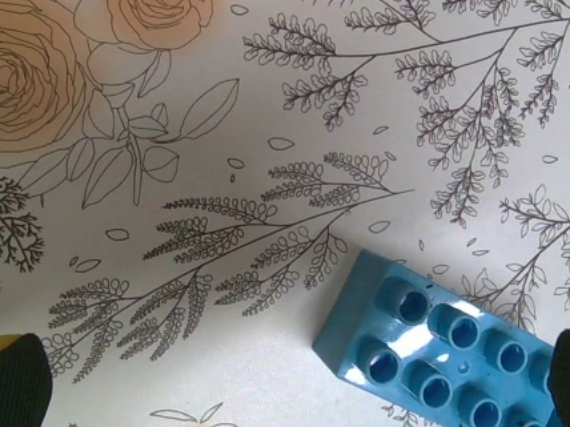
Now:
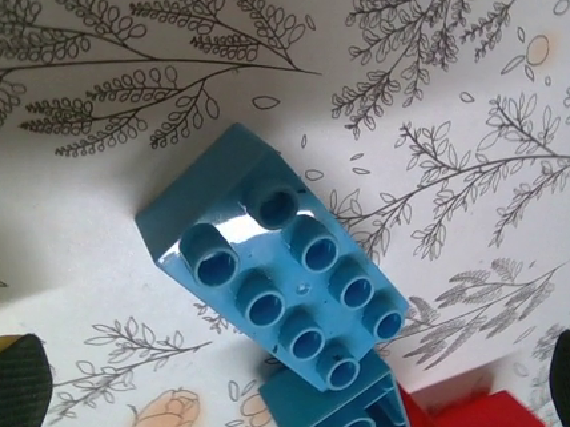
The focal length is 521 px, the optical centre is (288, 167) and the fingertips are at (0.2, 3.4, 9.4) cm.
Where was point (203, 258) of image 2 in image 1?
[371, 362]
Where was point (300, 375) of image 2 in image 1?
out of view
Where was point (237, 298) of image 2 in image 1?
[410, 389]
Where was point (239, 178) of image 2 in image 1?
[376, 292]
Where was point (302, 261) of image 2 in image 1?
[451, 342]
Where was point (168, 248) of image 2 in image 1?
[341, 362]
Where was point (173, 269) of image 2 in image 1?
[351, 378]
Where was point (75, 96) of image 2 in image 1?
[244, 270]
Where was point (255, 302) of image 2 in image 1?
[424, 388]
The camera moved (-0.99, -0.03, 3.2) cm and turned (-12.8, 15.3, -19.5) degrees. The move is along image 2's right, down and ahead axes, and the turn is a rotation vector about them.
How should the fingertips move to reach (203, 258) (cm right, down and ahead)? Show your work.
In image 1: (371, 362)
Lens distortion: small, but the shift is too small to rely on once the turn is undone
Estimated depth ~ 9.6 cm
Right of the camera = (x - centre x) * depth / focal length = (203 - 288) * 9.6 / 521 = -1.6 cm
Down from the camera = (y - centre y) * depth / focal length = (258 - 167) * 9.6 / 521 = 1.7 cm
From the fingertips = (right, down, depth) - fingertips = (-1.6, 1.7, 9.6) - (0.2, 3.4, 9.4) = (-1.8, -1.7, 0.2) cm
Between the fingers? maybe
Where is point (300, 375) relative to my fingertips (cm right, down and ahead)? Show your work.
In image 1: out of view, so can't triangulate
Estimated depth ~ 12.5 cm
Right of the camera = (x - centre x) * depth / focal length = (300 - 288) * 12.5 / 521 = 0.3 cm
Down from the camera = (y - centre y) * depth / focal length = (375 - 167) * 12.5 / 521 = 5.0 cm
From the fingertips = (right, down, depth) - fingertips = (0.3, 5.0, 12.5) - (0.2, 3.4, 9.4) = (0.1, 1.6, 3.1) cm
Between the fingers? no
